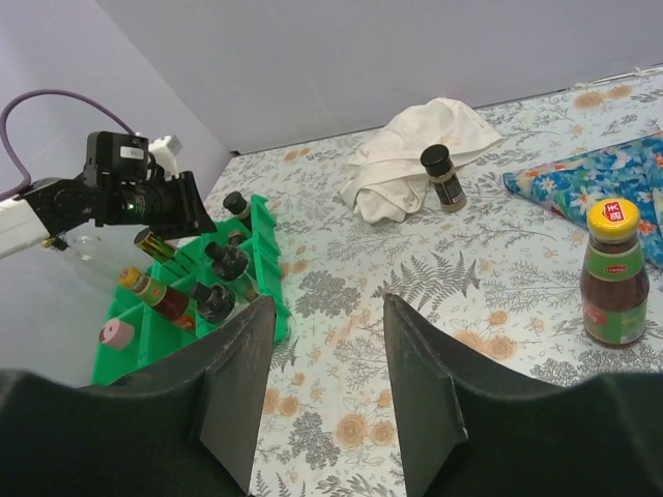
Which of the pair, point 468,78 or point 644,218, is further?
point 468,78

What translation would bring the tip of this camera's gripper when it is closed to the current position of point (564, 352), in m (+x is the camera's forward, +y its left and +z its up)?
(0.288, -0.253, -0.089)

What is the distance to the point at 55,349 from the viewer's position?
812 mm

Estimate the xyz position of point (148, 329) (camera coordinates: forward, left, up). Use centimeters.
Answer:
(69.1, 31.3, -13.1)

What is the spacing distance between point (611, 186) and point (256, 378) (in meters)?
0.546

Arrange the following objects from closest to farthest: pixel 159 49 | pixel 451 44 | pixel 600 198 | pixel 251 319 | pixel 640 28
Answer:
pixel 251 319
pixel 600 198
pixel 640 28
pixel 451 44
pixel 159 49

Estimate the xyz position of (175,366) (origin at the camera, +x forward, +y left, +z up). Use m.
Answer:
(0.082, 0.032, -0.023)

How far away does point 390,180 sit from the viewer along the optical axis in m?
0.659

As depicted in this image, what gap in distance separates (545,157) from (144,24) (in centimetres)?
86.6

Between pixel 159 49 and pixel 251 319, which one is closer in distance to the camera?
pixel 251 319

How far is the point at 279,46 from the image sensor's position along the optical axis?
0.822m

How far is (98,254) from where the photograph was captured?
0.878 m

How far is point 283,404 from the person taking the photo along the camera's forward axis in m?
0.572

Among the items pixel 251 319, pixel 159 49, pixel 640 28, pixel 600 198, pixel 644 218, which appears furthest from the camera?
pixel 159 49

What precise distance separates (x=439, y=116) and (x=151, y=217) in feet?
1.616

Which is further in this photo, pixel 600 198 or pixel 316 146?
pixel 316 146

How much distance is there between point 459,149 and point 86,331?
2.725 ft

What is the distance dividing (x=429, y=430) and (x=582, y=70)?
777mm

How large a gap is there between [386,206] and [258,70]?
18.55 inches

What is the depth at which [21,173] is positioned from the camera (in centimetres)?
76.8

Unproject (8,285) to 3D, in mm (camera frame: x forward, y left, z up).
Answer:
(750, 602, -60)

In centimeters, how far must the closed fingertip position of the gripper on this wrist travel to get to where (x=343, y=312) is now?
47.4

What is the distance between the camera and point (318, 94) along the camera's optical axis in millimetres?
890

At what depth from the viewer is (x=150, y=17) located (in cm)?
86.8

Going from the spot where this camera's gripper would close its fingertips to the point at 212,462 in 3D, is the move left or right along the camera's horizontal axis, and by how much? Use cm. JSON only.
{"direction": "left", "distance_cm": 2.0}

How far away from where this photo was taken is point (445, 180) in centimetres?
58.6

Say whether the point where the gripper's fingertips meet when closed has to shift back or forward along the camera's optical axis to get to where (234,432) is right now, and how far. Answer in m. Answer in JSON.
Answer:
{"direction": "back", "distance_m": 0.060}
